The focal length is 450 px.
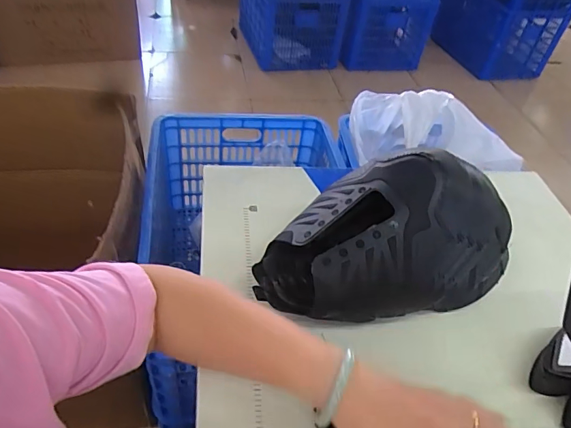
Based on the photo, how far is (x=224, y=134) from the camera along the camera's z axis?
1093 mm

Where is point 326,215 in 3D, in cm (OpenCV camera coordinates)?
(4.4, 0.2, 47.2)

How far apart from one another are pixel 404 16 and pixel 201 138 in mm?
2002

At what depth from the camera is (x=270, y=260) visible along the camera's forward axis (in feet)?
1.576

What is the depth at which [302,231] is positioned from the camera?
0.472 m

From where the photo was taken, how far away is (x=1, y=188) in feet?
3.778

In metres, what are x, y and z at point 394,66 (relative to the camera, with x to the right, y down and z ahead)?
(0.673, -0.913, 2.771)

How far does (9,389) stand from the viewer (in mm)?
266

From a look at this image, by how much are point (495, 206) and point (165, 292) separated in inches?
14.66

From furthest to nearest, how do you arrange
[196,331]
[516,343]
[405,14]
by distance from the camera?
[405,14], [516,343], [196,331]

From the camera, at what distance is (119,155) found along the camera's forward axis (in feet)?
3.644

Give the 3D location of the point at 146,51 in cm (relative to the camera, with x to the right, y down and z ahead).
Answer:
(-77.0, -89.8, 247.4)

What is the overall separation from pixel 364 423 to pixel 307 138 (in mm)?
880

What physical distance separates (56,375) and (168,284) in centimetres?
11.9

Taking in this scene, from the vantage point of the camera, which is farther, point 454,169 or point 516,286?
point 516,286

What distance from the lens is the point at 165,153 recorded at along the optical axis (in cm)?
108.5

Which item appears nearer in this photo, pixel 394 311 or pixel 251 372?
pixel 251 372

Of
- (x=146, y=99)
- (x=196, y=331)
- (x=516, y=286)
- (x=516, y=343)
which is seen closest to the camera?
(x=196, y=331)

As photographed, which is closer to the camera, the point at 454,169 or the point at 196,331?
the point at 196,331

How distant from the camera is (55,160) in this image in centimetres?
112.8

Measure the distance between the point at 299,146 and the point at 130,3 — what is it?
167.3 centimetres

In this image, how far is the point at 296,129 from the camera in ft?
3.655

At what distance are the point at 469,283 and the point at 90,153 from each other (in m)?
0.957
